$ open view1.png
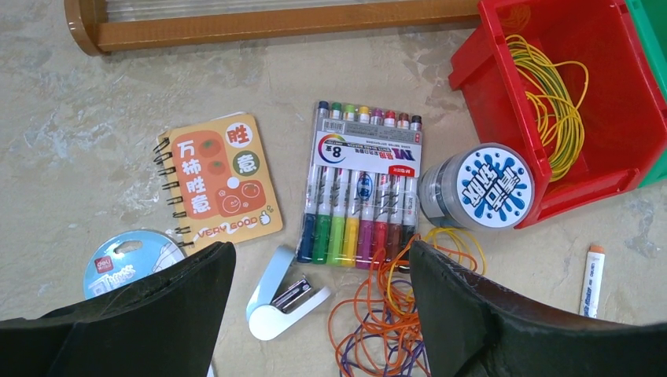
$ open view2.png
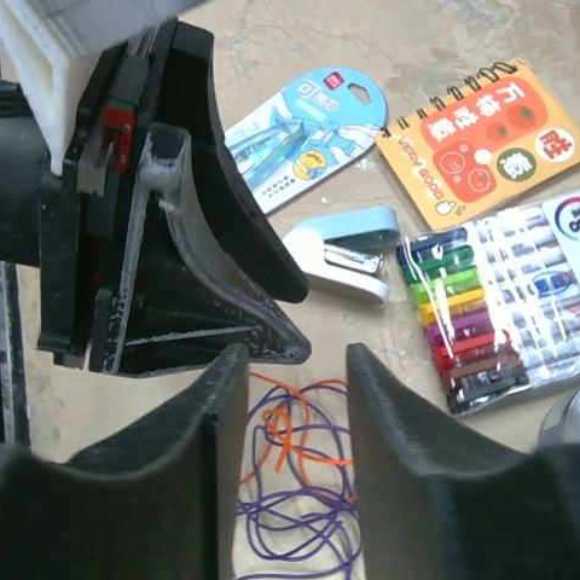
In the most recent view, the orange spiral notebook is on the right.
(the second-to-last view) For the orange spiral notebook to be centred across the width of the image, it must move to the right.
